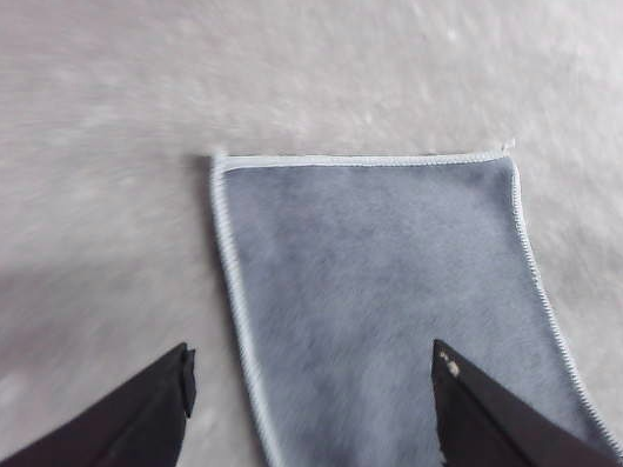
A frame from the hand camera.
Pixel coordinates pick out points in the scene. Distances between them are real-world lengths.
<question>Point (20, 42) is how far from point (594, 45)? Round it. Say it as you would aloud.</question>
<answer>Sixty-five centimetres.</answer>
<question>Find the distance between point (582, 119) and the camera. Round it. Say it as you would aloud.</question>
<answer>Fifty-six centimetres.</answer>
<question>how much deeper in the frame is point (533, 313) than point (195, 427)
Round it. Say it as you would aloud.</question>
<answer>Sixteen centimetres.</answer>
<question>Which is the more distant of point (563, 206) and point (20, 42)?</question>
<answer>Point (563, 206).</answer>
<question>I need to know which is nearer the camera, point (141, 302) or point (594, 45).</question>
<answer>Point (141, 302).</answer>
